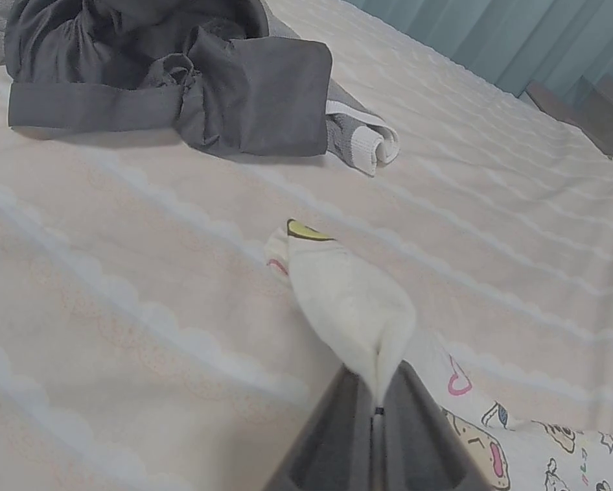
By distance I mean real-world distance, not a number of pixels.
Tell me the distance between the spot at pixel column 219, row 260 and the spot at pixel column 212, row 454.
about 4.7 inches
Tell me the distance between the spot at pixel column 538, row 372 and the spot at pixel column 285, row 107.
about 12.8 inches
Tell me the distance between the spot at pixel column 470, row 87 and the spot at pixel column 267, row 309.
about 31.3 inches
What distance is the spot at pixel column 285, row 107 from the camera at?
about 10.9 inches
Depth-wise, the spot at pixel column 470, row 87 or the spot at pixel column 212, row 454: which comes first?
the spot at pixel column 212, row 454
